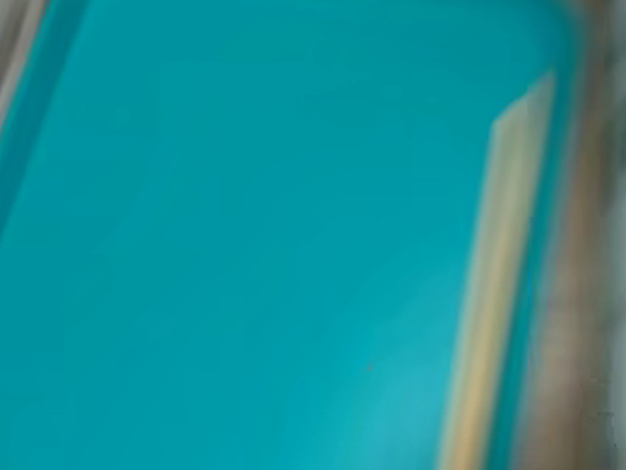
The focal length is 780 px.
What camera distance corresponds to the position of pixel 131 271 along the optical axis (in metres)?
0.423

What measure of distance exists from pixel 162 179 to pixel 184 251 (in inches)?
1.72

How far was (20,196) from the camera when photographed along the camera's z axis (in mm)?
450

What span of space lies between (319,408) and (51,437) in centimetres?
13.9

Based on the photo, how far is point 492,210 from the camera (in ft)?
1.252

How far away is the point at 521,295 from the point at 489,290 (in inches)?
0.59

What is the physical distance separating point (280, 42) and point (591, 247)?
20.2cm

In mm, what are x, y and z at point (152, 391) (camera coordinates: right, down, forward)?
(-79, 78, 403)

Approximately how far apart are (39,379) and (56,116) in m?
0.148

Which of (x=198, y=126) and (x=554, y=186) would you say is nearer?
(x=554, y=186)

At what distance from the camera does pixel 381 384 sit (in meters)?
0.375

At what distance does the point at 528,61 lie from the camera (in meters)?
0.396

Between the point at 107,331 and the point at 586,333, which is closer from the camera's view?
the point at 586,333

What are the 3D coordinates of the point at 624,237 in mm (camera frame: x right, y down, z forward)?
(109, 1, 265)

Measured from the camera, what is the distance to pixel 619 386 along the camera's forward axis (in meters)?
0.245

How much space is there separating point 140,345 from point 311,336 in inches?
3.54

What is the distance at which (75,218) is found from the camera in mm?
439

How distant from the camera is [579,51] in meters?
0.389

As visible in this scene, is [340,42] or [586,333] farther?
[340,42]

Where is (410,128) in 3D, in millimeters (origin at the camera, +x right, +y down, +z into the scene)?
(52, -56, 404)

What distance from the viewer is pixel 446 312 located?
37.6 centimetres
